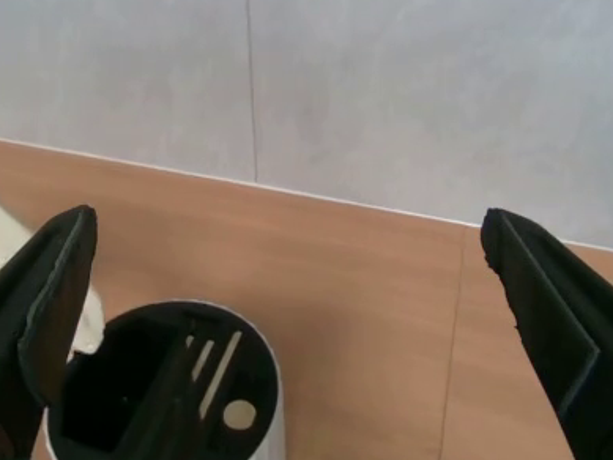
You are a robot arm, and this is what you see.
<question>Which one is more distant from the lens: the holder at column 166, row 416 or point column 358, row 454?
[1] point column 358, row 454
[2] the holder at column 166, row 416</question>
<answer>1</answer>
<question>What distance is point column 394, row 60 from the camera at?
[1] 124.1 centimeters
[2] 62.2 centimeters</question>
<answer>2</answer>
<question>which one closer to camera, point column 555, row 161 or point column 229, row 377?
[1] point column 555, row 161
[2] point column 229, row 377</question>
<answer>2</answer>
